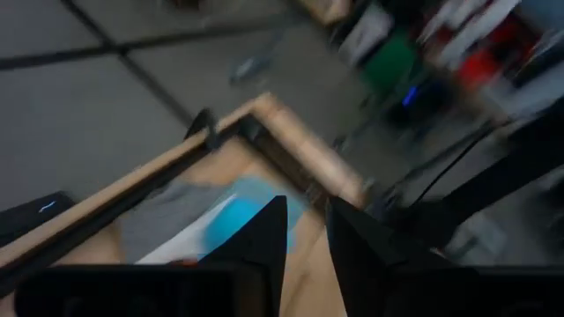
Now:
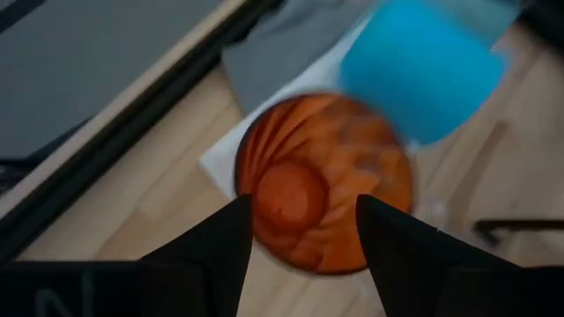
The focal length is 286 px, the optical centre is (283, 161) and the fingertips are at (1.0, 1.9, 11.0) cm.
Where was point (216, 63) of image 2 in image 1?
[107, 224]
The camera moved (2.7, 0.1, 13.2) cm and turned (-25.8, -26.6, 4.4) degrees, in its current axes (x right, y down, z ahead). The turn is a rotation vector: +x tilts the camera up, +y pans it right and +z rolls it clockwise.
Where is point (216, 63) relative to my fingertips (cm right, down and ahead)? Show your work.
Same point in image 1: (107, 224)
Lens distortion: small
Corrected for the turn = (107, 224) rotated by (25.8, 26.6, -4.4) degrees = (259, 98)
Shift in x = 259 − 216 = 43 px
Pixels from centre = 259 − 283 = -24 px
Depth = (focal length × move right − pixels from centre × move ahead) / shift = (286 × 2.7 − (-24) × 13.2) / 43 = (772.2 − (-316.8)) / 43 = 1089 / 43 = 25.3 cm
Right of the camera = (x − centre x) × depth / focal length = (216 − 283) × 25.3 / 286 = -5.9 cm
Down from the camera = (y − centre y) × depth / focal length = (63 − 161) × 25.3 / 286 = -8.7 cm
From the fingertips = (right, down, depth) − fingertips = (-5.9, -8.7, 25.3) − (1.0, 1.9, 11.0) = (-6.9, -10.6, 14.3) cm
Between the fingers? no
